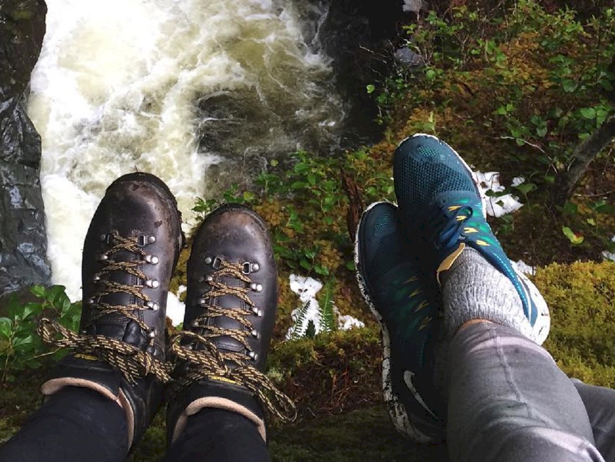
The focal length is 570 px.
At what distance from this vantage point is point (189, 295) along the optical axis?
2431 millimetres

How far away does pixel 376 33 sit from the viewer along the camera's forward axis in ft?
18.8

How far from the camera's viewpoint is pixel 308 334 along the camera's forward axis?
2759 millimetres

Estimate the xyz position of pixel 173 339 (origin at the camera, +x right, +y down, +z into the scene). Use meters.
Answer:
(-0.48, 0.39, 2.00)

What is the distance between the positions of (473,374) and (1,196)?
4352 millimetres

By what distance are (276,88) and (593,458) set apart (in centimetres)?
486

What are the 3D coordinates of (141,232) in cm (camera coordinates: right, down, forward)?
(-72, 1, 243)

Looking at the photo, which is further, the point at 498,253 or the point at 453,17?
the point at 453,17

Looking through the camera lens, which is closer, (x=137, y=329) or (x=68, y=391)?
(x=68, y=391)

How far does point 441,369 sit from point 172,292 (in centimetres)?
226

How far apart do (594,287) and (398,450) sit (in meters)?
1.44

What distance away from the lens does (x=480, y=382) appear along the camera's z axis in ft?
4.72

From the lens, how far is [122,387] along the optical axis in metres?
1.84

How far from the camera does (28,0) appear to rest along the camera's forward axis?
16.6ft

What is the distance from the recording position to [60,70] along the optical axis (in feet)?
18.3

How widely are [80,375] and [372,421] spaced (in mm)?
1082

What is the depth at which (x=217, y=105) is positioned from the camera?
544 centimetres

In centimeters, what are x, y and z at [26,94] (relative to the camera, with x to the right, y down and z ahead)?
(-269, -130, 530)

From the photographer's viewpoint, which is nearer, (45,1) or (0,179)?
(0,179)

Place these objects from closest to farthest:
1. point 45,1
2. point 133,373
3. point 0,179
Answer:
1. point 133,373
2. point 0,179
3. point 45,1

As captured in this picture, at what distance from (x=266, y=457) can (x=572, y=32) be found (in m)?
4.65

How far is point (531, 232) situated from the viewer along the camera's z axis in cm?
375

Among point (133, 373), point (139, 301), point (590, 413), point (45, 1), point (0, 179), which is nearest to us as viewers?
point (590, 413)
